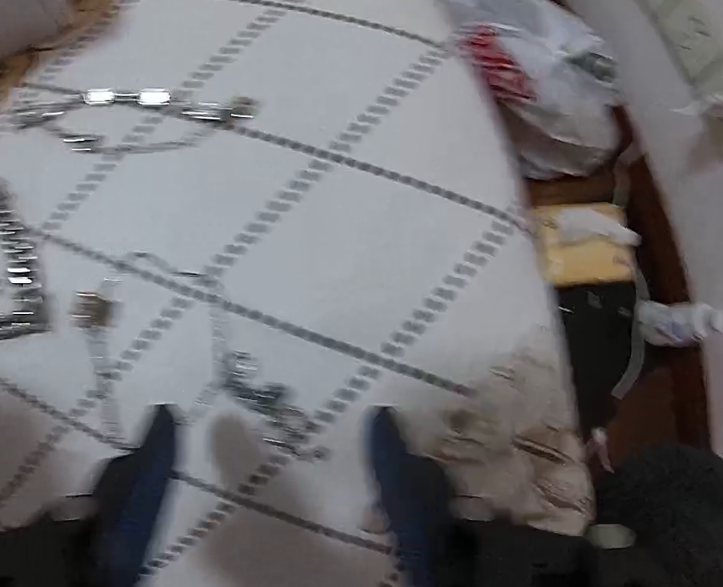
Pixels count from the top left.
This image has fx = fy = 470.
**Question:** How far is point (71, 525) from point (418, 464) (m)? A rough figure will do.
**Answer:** Around 0.07 m.

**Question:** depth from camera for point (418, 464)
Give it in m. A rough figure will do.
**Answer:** Depth: 0.09 m.

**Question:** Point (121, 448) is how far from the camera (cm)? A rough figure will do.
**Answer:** It's roughly 14 cm from the lens.

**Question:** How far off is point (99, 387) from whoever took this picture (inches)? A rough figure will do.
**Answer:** Point (99, 387) sits about 5 in away.

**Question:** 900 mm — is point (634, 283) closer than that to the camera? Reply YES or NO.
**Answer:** YES

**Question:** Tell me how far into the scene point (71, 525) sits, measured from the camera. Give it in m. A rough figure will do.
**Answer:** Around 0.06 m.

